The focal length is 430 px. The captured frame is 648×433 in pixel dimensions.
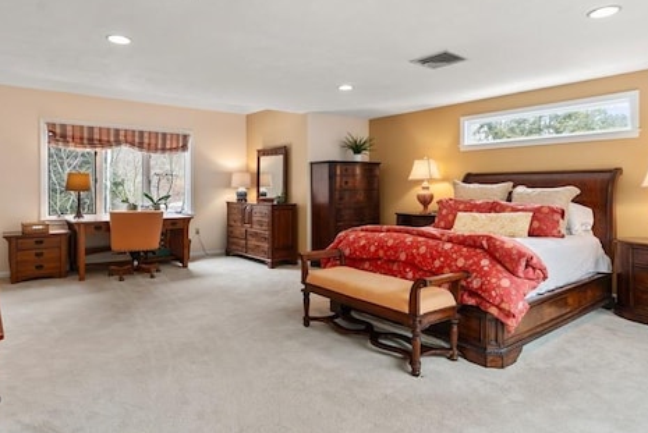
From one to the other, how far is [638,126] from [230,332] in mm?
4242

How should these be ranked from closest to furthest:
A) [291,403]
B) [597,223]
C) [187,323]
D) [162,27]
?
1. [291,403]
2. [162,27]
3. [187,323]
4. [597,223]

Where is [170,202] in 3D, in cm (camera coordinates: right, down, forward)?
(-241, -22, 656)

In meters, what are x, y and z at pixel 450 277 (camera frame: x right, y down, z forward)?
(0.82, 0.39, 2.86)

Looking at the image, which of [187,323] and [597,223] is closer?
[187,323]

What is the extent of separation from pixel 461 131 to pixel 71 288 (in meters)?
5.05

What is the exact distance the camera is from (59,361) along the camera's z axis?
275 cm

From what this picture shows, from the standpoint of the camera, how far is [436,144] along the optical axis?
592 cm

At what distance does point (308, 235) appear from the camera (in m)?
6.30

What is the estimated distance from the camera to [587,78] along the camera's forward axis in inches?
175

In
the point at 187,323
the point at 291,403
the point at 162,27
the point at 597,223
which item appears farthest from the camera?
the point at 597,223

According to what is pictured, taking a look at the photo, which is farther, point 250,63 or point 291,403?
point 250,63

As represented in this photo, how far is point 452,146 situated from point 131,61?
4042 millimetres

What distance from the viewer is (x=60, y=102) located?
5.36 metres

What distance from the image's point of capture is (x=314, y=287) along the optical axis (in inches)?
137

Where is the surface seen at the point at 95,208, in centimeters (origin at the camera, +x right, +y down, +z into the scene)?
(-323, -12, 585)

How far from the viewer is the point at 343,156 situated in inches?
260

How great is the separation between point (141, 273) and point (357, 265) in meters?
3.11

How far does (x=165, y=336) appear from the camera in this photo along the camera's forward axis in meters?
3.25

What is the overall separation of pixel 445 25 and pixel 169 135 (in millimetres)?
4664

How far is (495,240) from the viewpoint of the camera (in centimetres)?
306

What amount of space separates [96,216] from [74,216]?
28 cm

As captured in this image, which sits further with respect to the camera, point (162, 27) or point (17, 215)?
point (17, 215)
